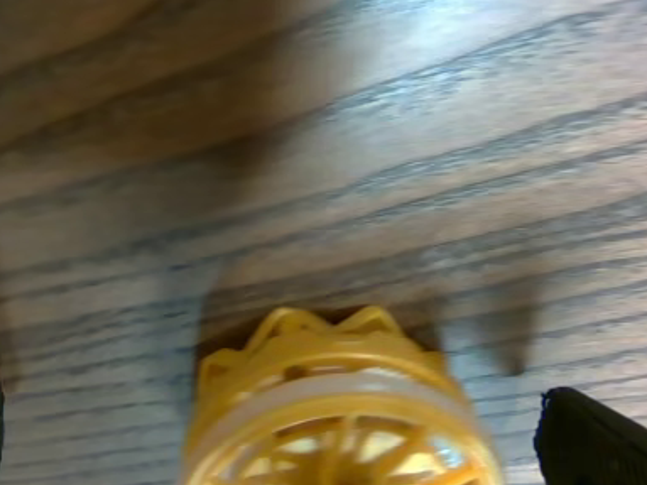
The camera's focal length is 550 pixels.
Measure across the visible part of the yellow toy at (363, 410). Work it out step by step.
True span: about 4.3 cm
Endpoints: (196, 410), (470, 410)
Span in pixels = 470 - 196 = 274 px
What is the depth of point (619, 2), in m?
0.077
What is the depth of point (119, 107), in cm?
8.2
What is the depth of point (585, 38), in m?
0.079
